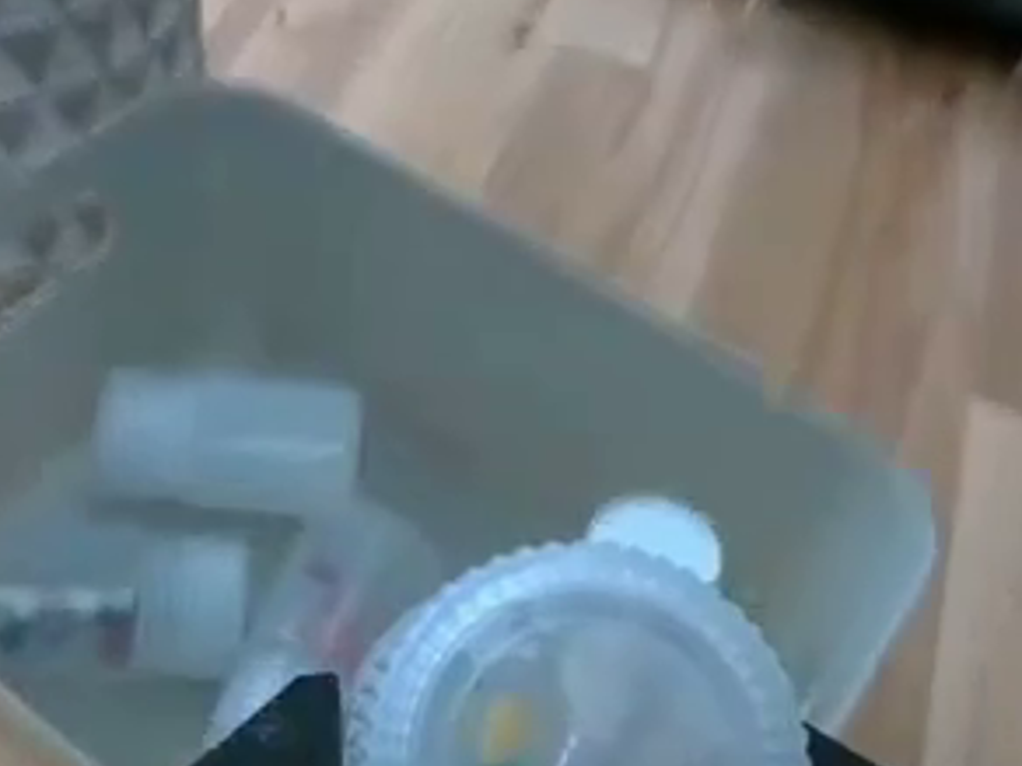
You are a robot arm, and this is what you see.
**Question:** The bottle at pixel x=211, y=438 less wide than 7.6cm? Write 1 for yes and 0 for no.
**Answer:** 1

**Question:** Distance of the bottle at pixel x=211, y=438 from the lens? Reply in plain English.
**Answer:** Looks like 27.1cm.

